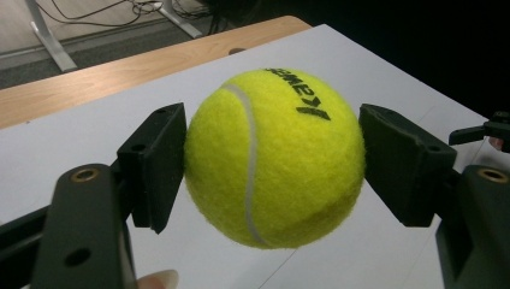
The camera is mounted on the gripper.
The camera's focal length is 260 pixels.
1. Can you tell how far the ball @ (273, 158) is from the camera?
~65 mm
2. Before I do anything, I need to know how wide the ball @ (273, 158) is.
~55 mm
